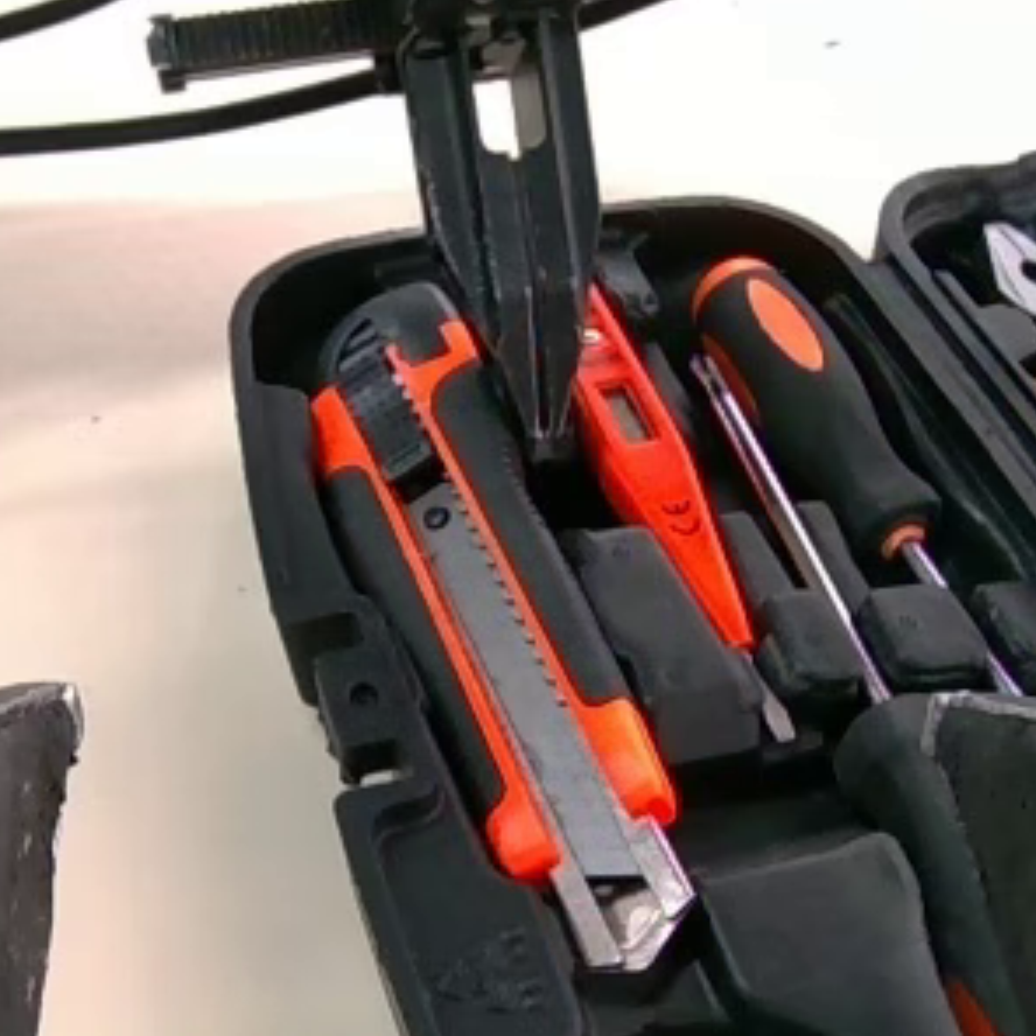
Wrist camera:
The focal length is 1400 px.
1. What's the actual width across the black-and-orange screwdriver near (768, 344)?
approximately 2.1 centimetres
